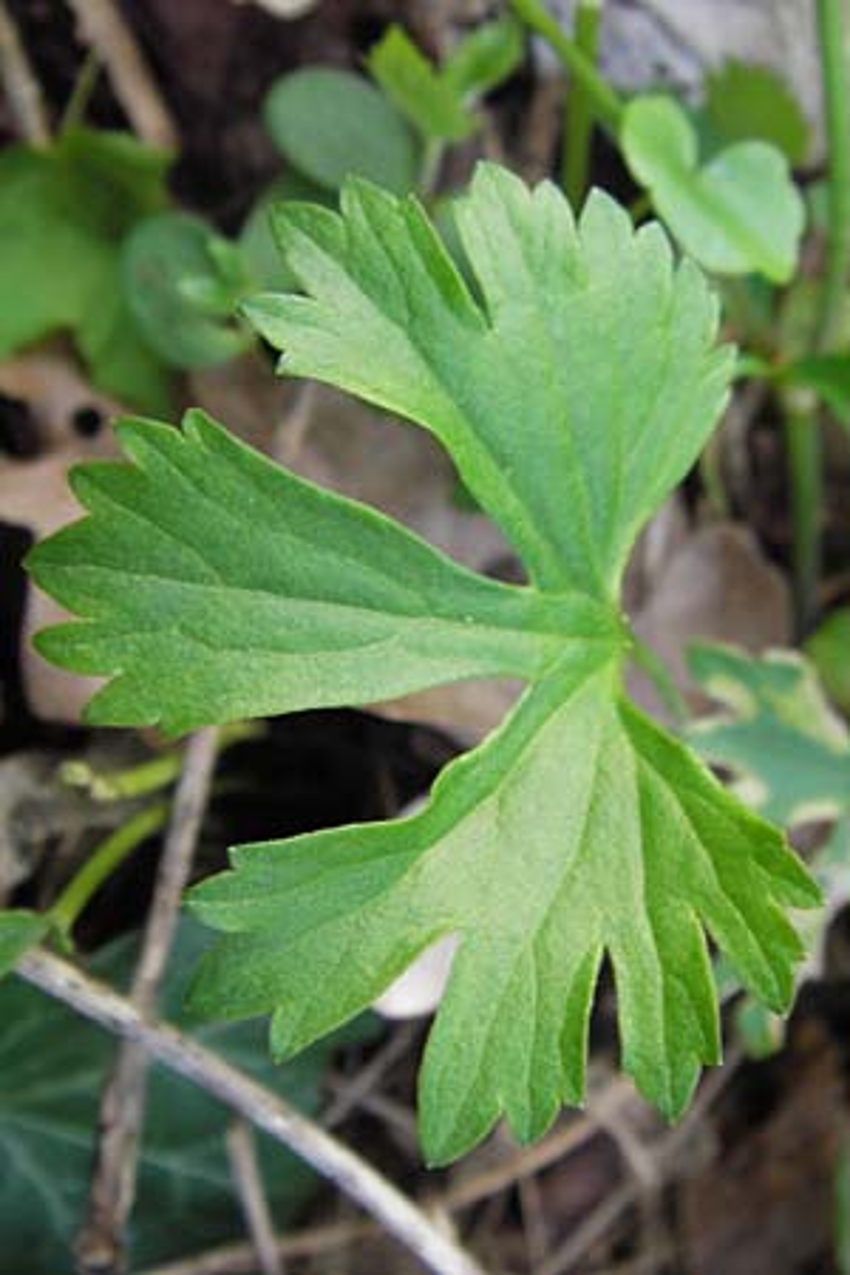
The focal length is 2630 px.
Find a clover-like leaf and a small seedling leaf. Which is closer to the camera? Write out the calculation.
Clover-like leaf: at (406, 616), depth ≈ 15.6 cm
Small seedling leaf: at (715, 194), depth ≈ 18.1 cm
Comparison: 15.6 < 18.1
Answer: clover-like leaf
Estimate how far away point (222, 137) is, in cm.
19.9
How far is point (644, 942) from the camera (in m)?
0.155
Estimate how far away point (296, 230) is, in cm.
15.5
